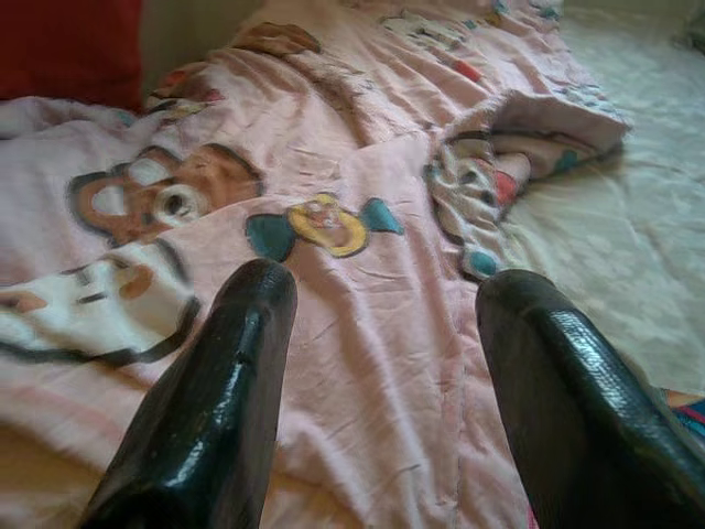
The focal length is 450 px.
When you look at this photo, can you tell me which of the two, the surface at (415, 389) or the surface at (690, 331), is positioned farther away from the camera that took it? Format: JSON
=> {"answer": "surface at (690, 331)"}
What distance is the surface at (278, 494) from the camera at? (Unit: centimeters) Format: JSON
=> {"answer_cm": 26.7}
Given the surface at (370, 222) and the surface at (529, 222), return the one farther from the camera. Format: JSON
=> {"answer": "surface at (529, 222)"}
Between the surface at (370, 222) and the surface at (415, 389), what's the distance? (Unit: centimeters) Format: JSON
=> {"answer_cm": 16.2}
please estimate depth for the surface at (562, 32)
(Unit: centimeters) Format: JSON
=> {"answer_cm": 107.0}
